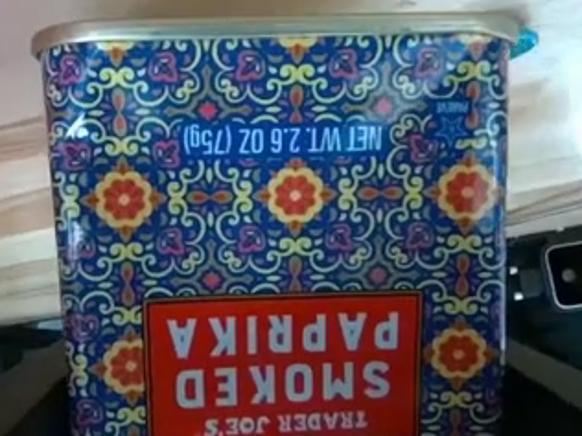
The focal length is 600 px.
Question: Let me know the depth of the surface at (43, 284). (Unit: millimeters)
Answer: About 314 mm.

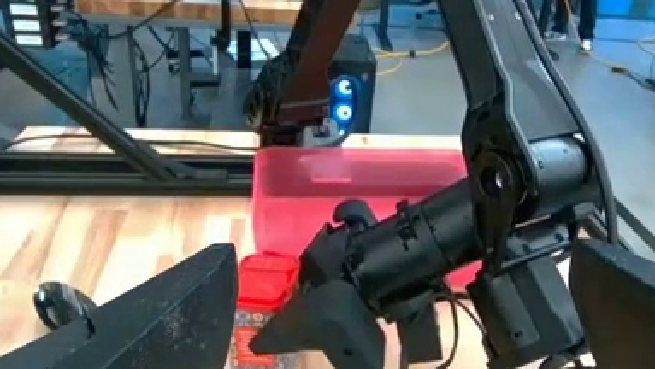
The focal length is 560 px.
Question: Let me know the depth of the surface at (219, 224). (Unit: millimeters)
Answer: About 626 mm.

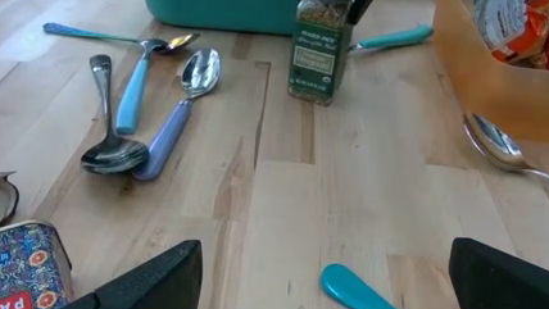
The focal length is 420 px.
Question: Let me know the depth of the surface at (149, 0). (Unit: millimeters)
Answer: About 471 mm.

